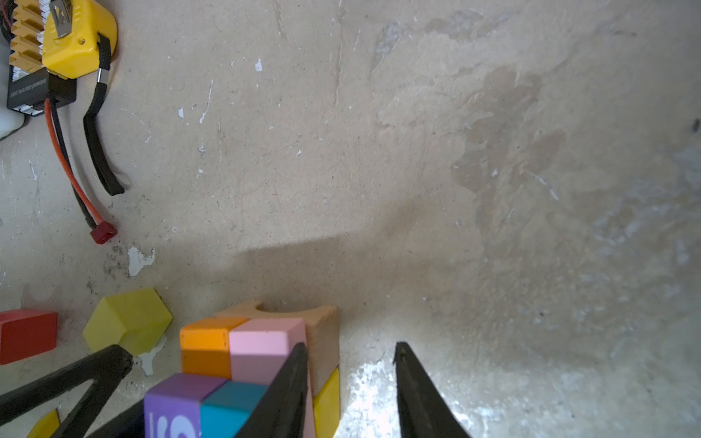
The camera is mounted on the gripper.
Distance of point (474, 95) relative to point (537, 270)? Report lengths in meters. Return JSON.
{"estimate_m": 0.084}
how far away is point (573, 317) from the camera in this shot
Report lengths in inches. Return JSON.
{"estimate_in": 4.2}
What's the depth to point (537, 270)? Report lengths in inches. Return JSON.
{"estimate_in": 4.4}
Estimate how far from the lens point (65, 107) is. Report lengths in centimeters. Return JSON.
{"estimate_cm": 23.1}
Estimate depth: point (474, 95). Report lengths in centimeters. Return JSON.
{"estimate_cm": 12.4}
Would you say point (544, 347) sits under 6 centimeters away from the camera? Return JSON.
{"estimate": false}
